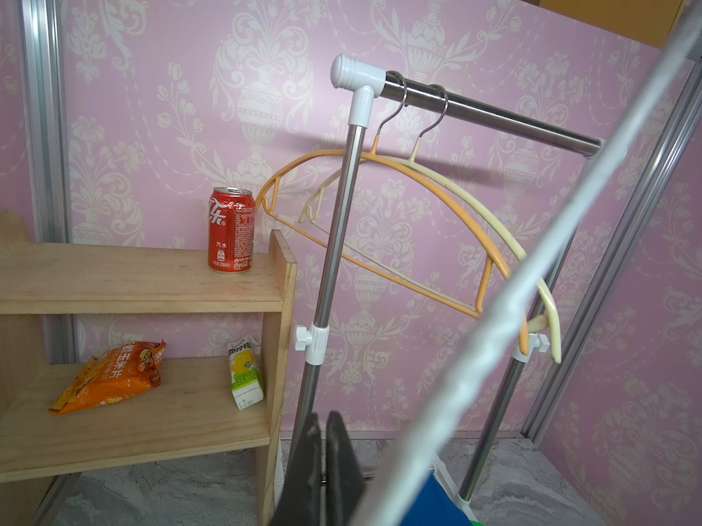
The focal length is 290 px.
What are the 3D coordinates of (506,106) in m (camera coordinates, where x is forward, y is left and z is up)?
(0.625, -0.311, 0.297)

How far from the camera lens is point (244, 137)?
0.519m

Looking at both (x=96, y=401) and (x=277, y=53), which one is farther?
(x=277, y=53)

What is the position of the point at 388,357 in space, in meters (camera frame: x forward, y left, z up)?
(0.753, -0.089, -0.219)

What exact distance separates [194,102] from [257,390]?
47.1 cm

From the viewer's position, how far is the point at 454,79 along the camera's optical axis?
1.910 feet

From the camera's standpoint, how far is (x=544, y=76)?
0.624 metres

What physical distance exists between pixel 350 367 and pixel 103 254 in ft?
1.809

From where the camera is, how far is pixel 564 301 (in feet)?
2.737

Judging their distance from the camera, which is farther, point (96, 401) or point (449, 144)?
point (449, 144)

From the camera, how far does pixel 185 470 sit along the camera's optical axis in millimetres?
575

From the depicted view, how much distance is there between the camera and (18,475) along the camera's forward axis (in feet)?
1.084

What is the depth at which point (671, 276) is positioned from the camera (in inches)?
28.17

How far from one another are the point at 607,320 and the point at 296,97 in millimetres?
906

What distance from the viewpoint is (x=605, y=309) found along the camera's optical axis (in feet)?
2.710

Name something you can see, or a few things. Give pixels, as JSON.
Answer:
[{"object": "bare white wire hanger", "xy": [519, 278]}]

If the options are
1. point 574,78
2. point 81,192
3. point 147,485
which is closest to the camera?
point 81,192

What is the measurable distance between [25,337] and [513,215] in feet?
3.111
